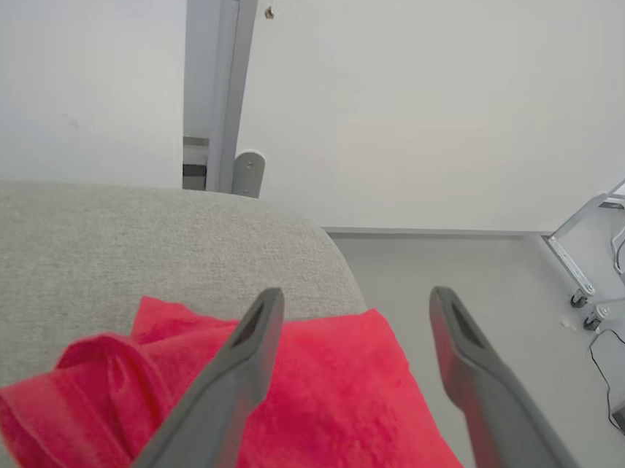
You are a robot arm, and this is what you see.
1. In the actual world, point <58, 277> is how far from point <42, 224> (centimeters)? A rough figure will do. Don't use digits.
five centimetres
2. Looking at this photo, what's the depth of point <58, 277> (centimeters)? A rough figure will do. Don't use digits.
twenty-six centimetres
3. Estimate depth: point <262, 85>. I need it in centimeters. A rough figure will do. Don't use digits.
forty-eight centimetres
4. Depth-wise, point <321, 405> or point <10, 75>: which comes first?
point <321, 405>
